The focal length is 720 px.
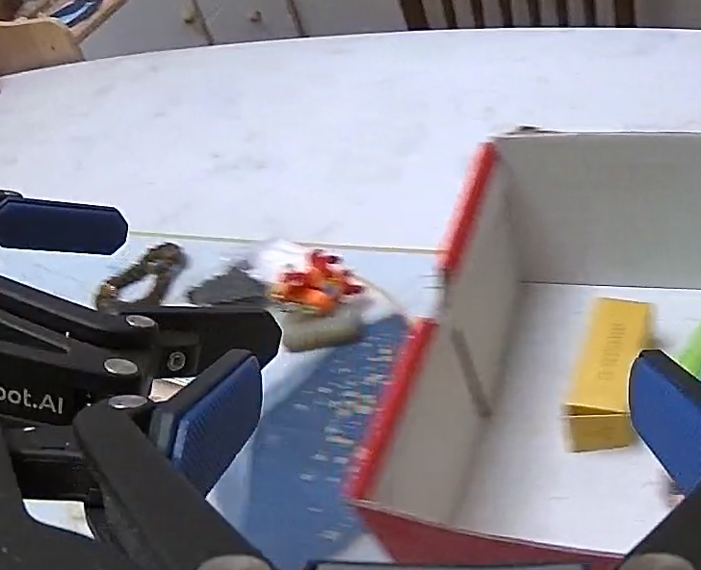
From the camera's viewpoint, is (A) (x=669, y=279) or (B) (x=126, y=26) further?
(B) (x=126, y=26)

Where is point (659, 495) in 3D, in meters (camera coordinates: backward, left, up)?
(-0.311, -0.142, -0.104)

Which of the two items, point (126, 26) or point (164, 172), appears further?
point (126, 26)

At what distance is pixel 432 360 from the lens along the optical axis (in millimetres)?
301

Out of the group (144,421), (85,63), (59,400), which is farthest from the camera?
(85,63)

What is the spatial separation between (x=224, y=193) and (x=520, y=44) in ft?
0.98

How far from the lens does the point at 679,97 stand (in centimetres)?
50.5

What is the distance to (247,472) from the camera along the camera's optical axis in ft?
1.31

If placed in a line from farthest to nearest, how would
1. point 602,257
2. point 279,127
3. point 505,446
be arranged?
point 279,127
point 602,257
point 505,446

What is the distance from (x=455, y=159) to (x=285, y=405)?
233mm

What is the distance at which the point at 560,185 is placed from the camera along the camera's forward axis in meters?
0.36

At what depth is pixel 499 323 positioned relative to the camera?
38.4cm

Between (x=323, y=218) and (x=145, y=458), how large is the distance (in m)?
0.46

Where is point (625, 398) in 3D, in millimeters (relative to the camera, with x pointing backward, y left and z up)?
(-318, -126, -55)

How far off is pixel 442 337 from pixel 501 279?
3.62 inches

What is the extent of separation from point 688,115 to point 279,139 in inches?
13.62

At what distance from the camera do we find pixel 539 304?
41.4cm

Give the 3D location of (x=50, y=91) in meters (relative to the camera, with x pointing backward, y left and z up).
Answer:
(-0.898, 0.415, 0.248)

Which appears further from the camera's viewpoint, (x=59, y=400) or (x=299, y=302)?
(x=299, y=302)

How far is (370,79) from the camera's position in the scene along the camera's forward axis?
655mm

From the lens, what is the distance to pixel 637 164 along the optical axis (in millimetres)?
338

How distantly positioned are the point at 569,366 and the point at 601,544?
0.11m

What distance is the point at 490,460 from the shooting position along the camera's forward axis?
356mm
